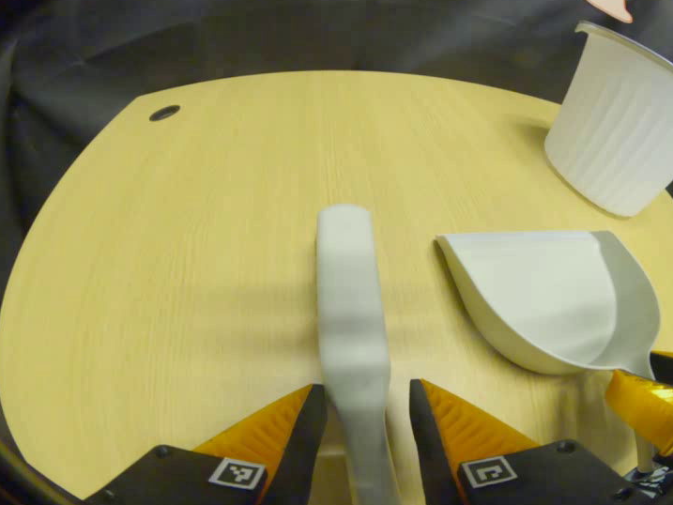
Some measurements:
From the camera's viewpoint, the closer of point column 224, row 50 and point column 533, row 140 is point column 533, row 140.
From point column 172, row 197 to point column 224, row 50 it is 43.7 cm.
The distance from the camera to point column 155, row 361 is 18.1 cm.
Point column 385, row 456 is at a depth of 10.9 cm.
The 3D distance between point column 155, row 361 and point column 261, row 222 comes to 16.0 cm.
Comparing point column 261, row 222 with point column 154, row 371, the nearer to the camera is point column 154, row 371.
Relative to the camera, point column 172, row 197 sits at a depth of 28.1 cm.
